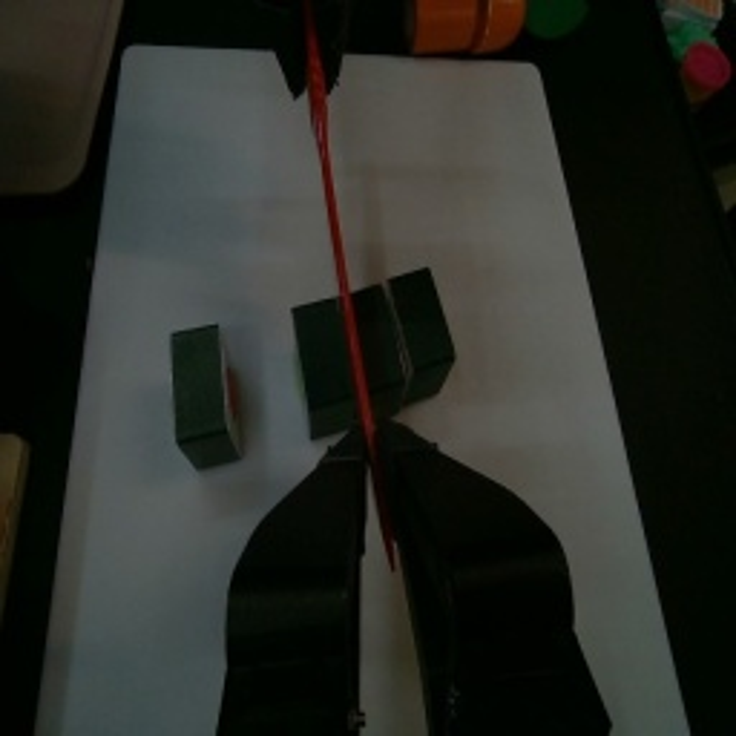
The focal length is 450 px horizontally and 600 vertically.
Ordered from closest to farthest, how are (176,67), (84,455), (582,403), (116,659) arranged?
(116,659) → (84,455) → (582,403) → (176,67)

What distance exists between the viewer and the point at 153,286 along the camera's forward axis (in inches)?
7.86

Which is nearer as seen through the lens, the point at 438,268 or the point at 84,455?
the point at 84,455

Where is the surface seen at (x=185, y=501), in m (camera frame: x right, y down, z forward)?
(-0.072, 0.039, 0.172)

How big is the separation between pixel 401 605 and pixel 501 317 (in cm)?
10.7

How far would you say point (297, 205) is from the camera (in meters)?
0.219

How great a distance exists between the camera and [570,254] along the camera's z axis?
224 mm

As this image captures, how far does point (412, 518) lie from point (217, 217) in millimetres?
164

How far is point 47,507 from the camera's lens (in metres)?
0.168

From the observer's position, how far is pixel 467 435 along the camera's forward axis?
189mm

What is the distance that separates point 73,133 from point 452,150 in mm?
193

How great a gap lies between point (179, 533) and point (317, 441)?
0.059 metres

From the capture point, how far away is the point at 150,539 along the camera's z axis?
0.167 m

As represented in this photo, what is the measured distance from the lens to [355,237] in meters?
0.216

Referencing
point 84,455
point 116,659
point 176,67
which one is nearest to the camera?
point 116,659

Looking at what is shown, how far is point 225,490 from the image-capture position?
17.4cm

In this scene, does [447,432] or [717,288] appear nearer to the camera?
[447,432]

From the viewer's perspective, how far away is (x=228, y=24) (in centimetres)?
25.4

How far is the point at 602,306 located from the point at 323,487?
0.176 metres

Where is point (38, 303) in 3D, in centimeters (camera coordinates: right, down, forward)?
(-14.6, -2.2, 19.4)

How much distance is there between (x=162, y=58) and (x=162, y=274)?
107 millimetres

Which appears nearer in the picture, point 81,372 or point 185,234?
point 81,372

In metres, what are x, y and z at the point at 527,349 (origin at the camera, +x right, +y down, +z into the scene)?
(0.073, -0.007, 0.205)
